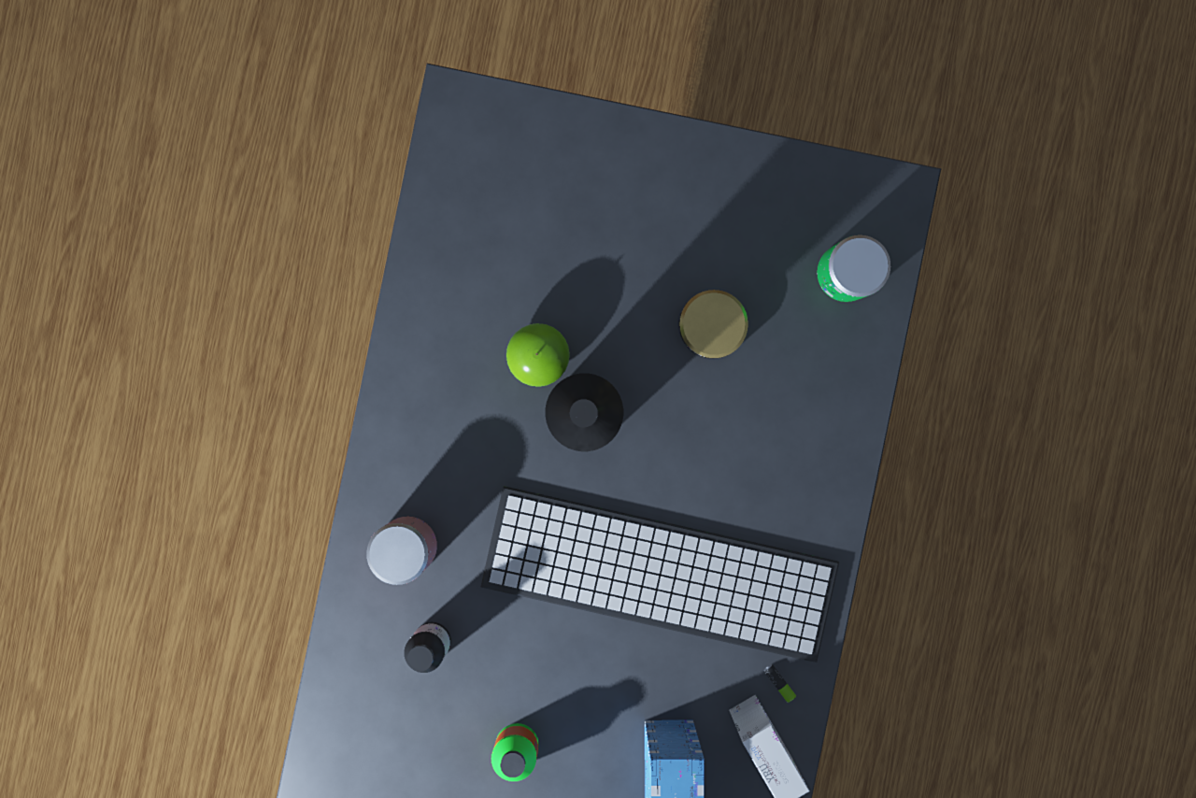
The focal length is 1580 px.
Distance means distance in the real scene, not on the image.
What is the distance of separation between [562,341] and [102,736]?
1418 mm

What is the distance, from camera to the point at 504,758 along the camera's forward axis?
1.889m

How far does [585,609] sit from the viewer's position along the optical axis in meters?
1.986

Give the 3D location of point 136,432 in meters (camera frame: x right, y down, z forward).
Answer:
(-0.832, 0.060, 2.848)

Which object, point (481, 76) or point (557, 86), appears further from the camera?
point (557, 86)

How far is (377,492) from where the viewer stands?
78.69 inches

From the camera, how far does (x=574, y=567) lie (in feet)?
6.503

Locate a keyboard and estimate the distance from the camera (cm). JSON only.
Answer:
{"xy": [660, 574], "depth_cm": 198.5}

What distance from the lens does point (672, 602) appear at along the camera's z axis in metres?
1.982

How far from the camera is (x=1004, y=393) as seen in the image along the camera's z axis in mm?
2848

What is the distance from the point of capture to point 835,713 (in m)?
2.850

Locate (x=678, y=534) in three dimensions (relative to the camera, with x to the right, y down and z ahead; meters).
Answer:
(0.101, 0.171, 1.982)

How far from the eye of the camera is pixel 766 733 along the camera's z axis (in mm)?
1813

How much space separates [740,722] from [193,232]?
147.5 centimetres

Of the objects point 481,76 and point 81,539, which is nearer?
point 481,76

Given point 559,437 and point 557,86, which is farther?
point 557,86

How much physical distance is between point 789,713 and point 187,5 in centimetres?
170.5

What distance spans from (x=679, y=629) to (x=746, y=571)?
0.364 ft
